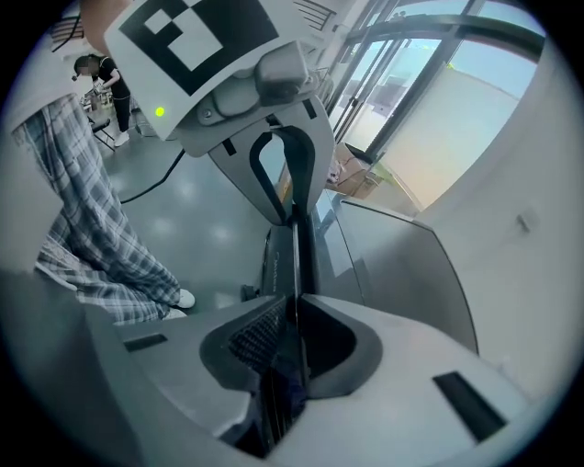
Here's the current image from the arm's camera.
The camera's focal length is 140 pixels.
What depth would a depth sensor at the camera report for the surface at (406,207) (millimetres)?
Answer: Approx. 1013 mm.
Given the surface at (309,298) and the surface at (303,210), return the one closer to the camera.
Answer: The surface at (309,298).
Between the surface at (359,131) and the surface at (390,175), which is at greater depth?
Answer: The surface at (359,131).
